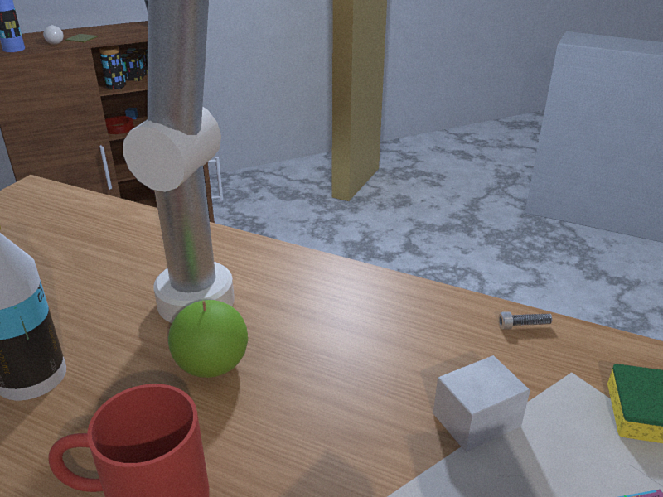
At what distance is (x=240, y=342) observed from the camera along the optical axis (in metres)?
0.609

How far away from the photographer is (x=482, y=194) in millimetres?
2757

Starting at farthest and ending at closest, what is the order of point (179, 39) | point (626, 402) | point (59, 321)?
1. point (59, 321)
2. point (626, 402)
3. point (179, 39)

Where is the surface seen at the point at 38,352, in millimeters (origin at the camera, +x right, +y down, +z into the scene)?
(-268, 95, 589)

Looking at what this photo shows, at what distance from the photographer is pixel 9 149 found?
1.972 m

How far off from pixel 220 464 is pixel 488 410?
0.231 meters

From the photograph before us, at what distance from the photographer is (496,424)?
1.825 feet

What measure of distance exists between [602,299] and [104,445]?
197.6 centimetres

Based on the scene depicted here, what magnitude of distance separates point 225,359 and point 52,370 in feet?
0.549

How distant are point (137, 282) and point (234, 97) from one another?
2126 mm

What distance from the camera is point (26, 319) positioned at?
56.6cm

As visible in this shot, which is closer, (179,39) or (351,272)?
(179,39)

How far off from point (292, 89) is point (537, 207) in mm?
1174

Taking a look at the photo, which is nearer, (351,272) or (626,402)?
(626,402)

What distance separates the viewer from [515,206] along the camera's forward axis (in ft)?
8.753

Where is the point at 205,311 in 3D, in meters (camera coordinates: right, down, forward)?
(-0.119, 0.059, 0.606)

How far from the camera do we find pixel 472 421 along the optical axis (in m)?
0.535

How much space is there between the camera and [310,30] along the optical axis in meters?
2.757

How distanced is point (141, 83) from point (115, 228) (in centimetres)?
138.5

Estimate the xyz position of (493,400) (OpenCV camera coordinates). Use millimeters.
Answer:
(137, 128, 543)

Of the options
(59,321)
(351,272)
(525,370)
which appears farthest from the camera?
(351,272)

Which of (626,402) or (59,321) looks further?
(59,321)

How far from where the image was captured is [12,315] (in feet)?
1.824
